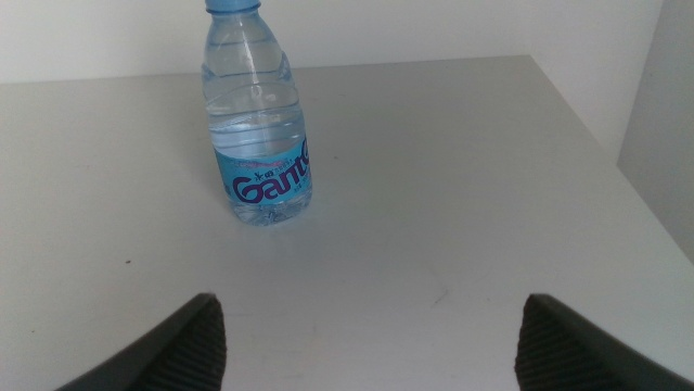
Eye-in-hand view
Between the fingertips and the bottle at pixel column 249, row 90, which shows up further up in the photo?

The bottle at pixel column 249, row 90

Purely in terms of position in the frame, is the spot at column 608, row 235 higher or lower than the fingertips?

Higher

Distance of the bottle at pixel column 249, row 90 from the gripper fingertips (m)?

About 0.228 m

